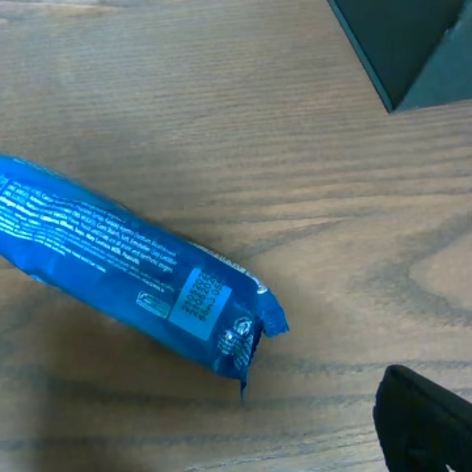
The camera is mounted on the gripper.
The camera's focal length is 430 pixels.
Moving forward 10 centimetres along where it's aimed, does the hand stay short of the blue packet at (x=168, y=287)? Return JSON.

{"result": false}

